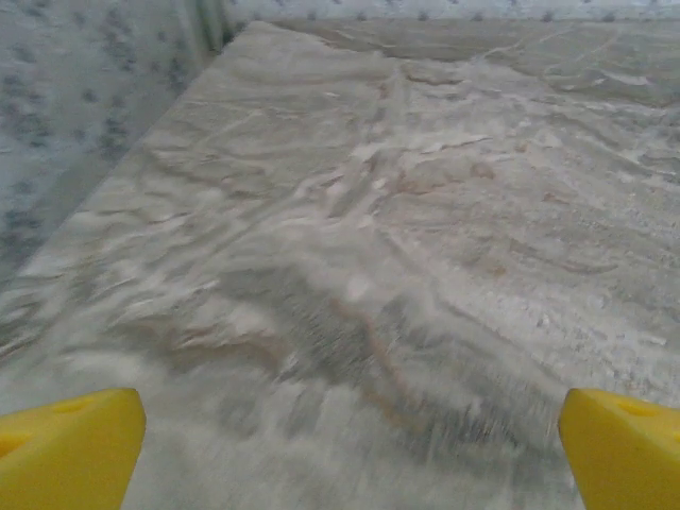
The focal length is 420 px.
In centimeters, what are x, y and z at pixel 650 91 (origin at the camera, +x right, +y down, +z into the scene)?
(21.2, -11.3, 28.5)

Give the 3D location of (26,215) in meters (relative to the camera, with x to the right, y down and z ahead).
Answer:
(-0.225, -0.029, 0.291)

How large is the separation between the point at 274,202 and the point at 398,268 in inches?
3.39

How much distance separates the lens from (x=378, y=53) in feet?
1.174

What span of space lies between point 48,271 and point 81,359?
2.67 inches

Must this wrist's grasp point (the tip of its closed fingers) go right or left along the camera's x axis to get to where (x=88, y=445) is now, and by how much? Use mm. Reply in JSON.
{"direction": "left", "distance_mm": 48}

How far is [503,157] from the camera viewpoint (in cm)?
25.2

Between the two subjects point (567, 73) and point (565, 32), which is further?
point (565, 32)

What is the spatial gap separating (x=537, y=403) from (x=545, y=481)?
27mm

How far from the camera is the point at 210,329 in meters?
0.190

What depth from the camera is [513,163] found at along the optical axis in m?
0.248

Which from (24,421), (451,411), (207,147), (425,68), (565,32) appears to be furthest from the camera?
(565,32)

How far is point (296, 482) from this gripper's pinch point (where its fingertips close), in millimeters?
71

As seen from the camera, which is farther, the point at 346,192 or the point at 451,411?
the point at 346,192

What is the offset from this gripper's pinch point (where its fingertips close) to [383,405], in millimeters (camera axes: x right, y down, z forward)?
(13, 23, 68)

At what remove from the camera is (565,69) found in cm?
31.5

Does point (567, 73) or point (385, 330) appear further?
point (567, 73)

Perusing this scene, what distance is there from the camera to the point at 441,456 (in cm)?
14.7

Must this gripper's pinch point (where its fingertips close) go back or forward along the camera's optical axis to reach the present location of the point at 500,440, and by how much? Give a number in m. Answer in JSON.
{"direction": "forward", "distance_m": 0.056}

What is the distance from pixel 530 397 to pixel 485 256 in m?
0.071

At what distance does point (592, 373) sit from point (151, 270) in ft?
0.686

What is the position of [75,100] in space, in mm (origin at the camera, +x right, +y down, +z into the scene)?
(-209, -120, 319)

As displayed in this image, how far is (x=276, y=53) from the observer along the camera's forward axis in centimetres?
37.7

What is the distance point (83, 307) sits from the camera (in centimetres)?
20.4

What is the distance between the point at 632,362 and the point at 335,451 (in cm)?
12.1

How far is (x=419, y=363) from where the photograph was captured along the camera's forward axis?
171 mm

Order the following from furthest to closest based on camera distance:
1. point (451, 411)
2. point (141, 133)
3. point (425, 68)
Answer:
point (141, 133) > point (425, 68) > point (451, 411)
